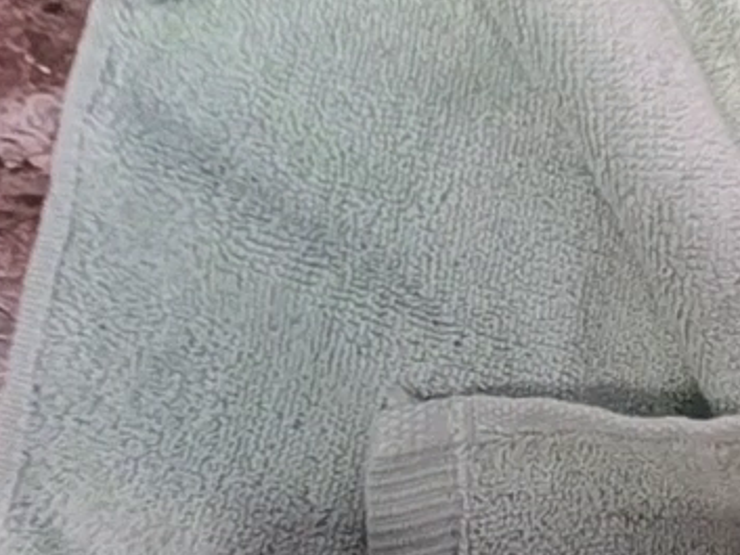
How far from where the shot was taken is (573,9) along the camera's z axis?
0.367 ft

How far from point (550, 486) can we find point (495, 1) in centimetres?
8.6

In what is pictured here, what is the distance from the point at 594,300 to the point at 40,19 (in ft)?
0.41

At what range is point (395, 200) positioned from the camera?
5.14 inches

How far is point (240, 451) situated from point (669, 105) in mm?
99

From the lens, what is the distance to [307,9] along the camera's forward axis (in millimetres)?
131

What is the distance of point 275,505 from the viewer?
126 millimetres

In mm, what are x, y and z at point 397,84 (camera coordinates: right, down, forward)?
(5, -36, 131)

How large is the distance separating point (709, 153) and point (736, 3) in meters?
0.03

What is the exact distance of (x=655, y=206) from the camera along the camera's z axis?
0.394 ft

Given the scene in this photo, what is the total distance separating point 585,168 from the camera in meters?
0.13

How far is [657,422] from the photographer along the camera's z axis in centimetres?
12.1

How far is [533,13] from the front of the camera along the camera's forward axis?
4.50 inches

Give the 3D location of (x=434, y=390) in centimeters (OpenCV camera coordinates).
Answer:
(1.2, 2.0, 12.7)

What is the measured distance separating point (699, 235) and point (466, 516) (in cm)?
6.5

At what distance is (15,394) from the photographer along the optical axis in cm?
12.7

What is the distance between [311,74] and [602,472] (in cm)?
9.1

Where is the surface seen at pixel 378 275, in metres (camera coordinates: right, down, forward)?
(0.001, 0.000, 0.129)
